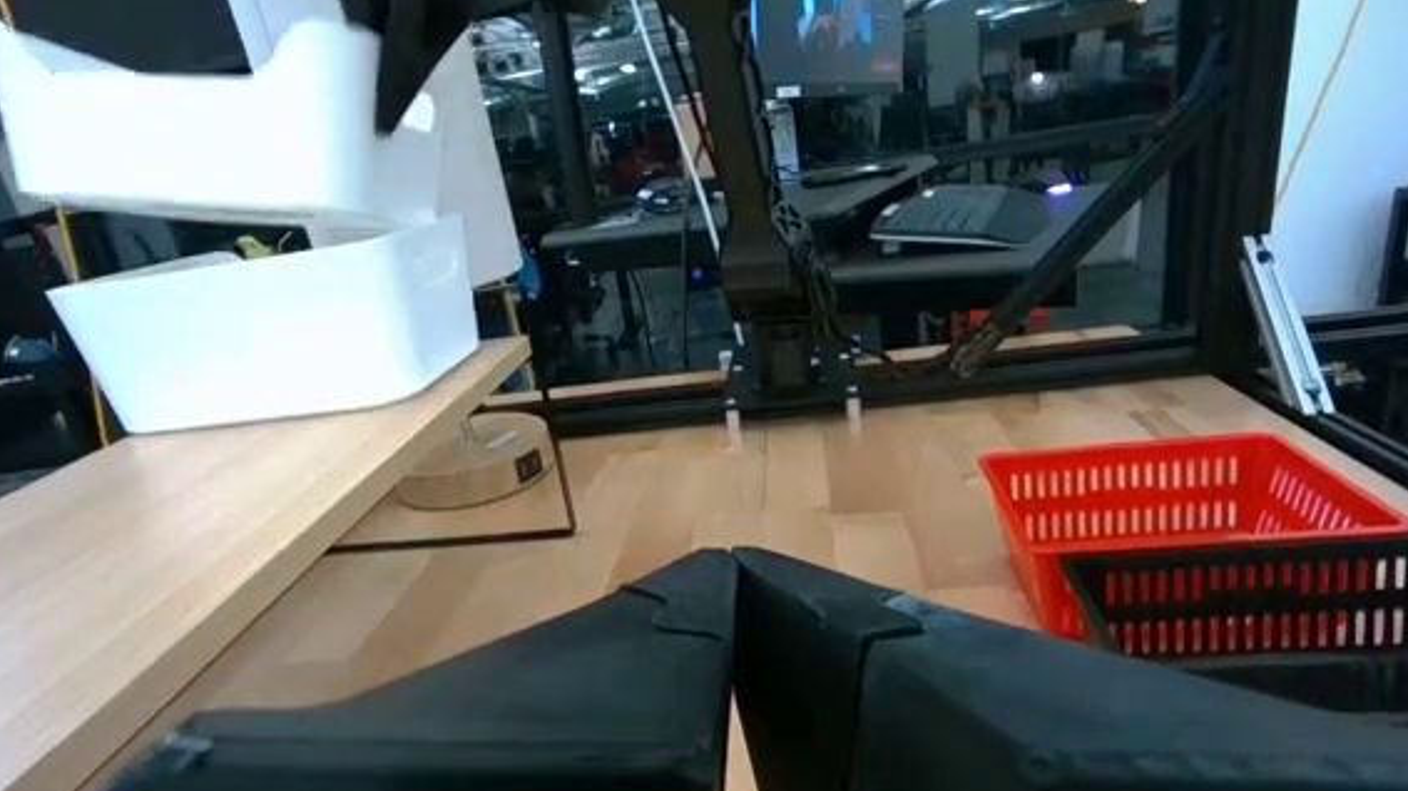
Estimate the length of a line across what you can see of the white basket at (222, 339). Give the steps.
Physical size ~ 22.8 cm
Edge pixels: (88, 361), (471, 302)
Size in pixels = sqrt((471 - 88)**2 + (361 - 302)**2) = 388 px
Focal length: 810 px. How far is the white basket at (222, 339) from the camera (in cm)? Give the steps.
Depth = focal length * physical size / size in pixels = 810 * 22.8 / 388 = 47.6 cm
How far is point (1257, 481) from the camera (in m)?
0.453
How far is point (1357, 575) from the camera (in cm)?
34.4
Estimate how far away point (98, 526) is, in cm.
33.8
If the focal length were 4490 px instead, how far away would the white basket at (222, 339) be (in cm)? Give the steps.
Depth = focal length * physical size / size in pixels = 4490 * 22.8 / 388 = 263.8 cm
